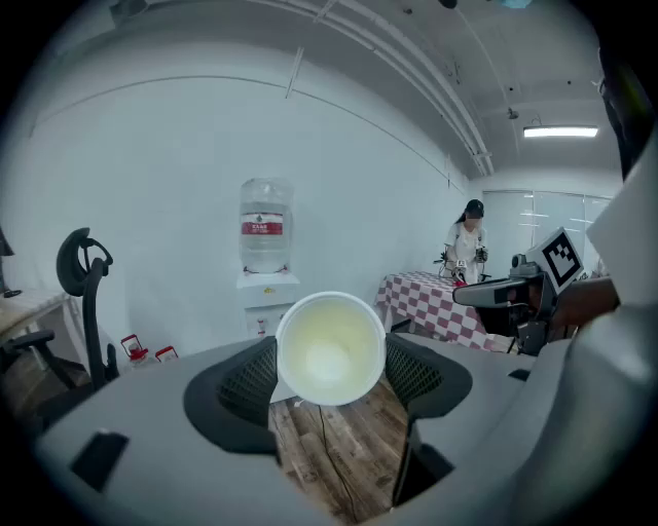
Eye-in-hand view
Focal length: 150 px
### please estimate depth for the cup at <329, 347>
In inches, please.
3.7

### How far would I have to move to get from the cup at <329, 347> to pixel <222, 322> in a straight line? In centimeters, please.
98.6

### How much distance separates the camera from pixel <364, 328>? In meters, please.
0.092

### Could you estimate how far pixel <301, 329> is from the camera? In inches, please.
3.7

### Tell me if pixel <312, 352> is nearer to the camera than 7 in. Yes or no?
yes

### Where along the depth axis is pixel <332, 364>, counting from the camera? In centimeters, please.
8.9

